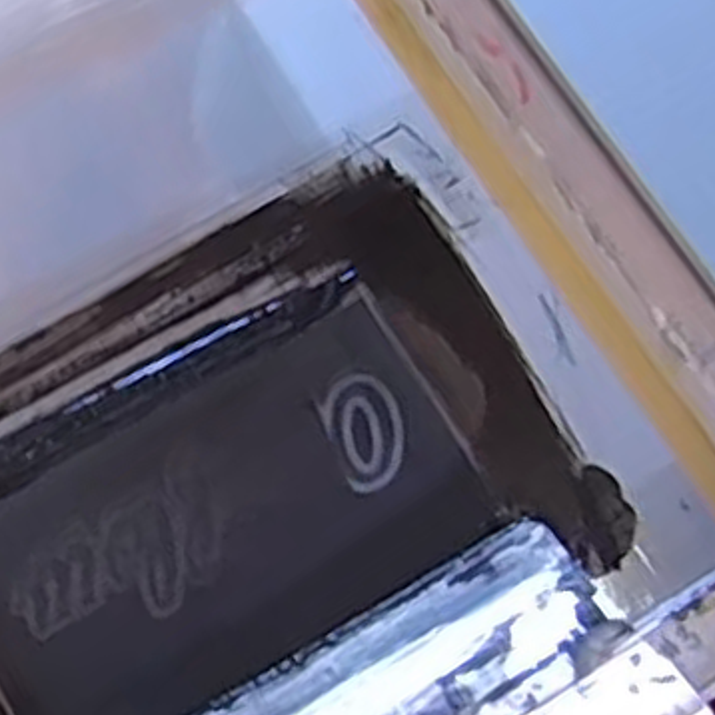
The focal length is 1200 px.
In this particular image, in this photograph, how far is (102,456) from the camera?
1.804ft

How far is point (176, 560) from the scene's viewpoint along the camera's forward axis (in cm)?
54.8

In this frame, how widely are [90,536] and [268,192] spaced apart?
19.2cm

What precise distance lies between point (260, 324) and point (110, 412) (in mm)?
85

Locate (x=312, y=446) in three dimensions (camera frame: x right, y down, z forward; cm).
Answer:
(-2.2, 4.3, 57.8)

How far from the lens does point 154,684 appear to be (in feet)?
1.75

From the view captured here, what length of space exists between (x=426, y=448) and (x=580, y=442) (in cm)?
7.6

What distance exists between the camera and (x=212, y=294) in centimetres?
58.4

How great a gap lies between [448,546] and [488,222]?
0.17 m

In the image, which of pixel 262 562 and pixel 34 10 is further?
pixel 34 10

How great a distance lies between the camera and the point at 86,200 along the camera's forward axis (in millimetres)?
606

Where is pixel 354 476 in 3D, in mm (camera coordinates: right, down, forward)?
(-2, 57, 579)

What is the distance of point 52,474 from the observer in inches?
21.38

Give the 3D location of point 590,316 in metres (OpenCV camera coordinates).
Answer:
(0.115, -0.021, 0.614)

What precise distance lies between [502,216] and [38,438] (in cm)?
25.8

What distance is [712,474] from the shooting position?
1.986ft

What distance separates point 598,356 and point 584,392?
0.02 m

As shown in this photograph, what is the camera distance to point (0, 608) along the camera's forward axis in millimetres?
526

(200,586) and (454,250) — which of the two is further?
(454,250)

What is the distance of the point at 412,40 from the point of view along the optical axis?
0.64 meters
